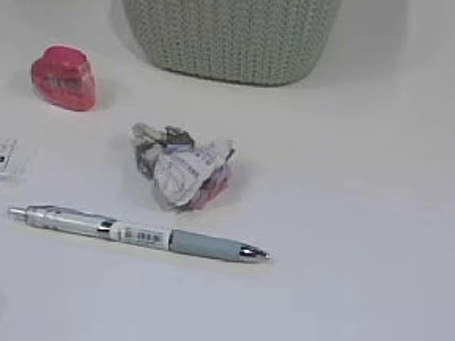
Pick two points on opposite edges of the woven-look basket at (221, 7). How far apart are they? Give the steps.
Physical span ≈ 13.5 cm
Edges: (126, 10), (337, 10)
Span in pixels = 337 − 126 = 211 px
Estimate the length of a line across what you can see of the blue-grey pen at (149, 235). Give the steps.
Physical span ≈ 14.8 cm
Edges: (10, 210), (267, 257)
Span in pixels = √((267 − 10)² + (257 − 210)²) = 261 px
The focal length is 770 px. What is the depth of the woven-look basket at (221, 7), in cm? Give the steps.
Depth = focal length × physical span ÷ span in pixels = 770 × 13.5 ÷ 211 = 49.3 cm
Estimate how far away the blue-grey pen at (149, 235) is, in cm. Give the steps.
Depth = focal length × physical span ÷ span in pixels = 770 × 14.8 ÷ 261 = 43.7 cm
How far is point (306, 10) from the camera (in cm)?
47.0
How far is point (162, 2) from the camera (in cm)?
47.9
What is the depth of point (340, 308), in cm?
41.1
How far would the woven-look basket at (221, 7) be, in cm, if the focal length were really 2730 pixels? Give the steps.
Depth = focal length × physical span ÷ span in pixels = 2730 × 13.5 ÷ 211 = 174.7 cm
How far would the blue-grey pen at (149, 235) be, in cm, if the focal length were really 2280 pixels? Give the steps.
Depth = focal length × physical span ÷ span in pixels = 2280 × 14.8 ÷ 261 = 129.3 cm
